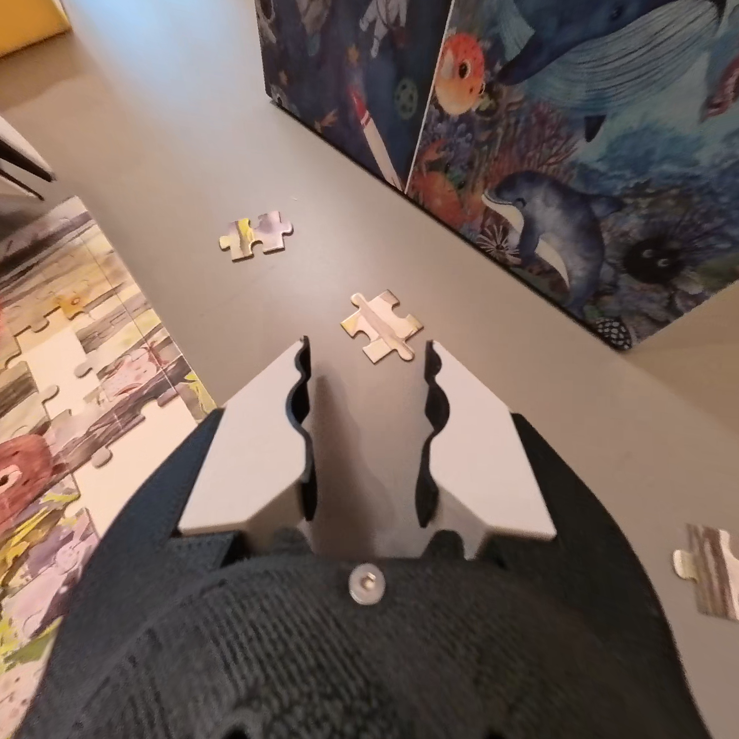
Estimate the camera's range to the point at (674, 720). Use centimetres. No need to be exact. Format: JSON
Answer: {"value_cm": 4}
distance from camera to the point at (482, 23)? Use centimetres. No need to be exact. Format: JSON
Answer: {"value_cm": 12}
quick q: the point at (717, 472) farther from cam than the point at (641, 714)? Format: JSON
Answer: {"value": true}
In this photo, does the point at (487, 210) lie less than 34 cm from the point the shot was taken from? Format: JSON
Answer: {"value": true}
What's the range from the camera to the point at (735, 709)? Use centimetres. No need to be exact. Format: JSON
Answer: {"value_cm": 11}
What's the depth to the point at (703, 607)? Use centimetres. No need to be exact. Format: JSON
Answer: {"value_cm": 12}
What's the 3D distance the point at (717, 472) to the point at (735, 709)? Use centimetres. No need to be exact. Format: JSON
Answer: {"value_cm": 8}
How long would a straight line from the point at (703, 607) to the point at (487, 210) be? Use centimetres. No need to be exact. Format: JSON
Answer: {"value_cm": 19}
